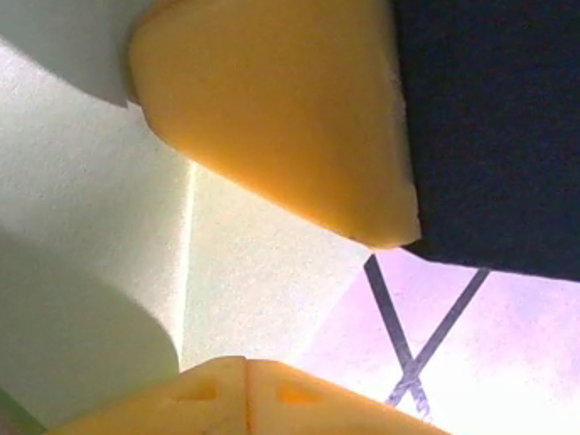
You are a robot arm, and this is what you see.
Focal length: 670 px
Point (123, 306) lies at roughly 0.09 m from the camera.
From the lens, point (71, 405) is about 0.09 m away.
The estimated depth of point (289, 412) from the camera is 0.08 m.
